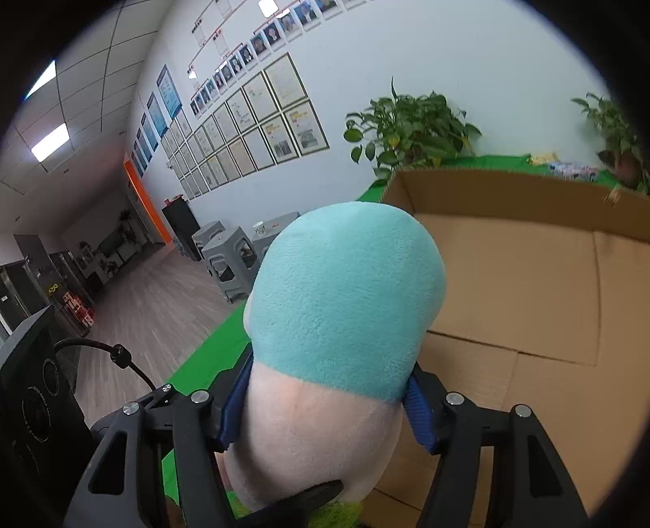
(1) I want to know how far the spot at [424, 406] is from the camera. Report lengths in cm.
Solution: 8 centimeters.
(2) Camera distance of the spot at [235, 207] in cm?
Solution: 238 centimeters.
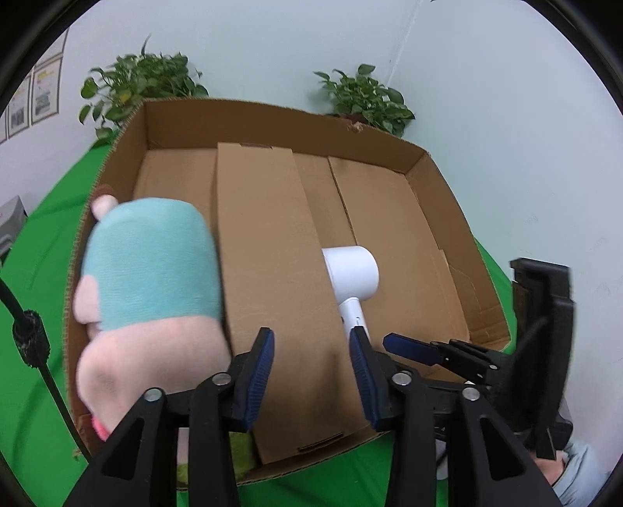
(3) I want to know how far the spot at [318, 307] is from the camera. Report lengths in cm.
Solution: 17 centimeters.
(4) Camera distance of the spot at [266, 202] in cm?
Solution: 19 centimeters.
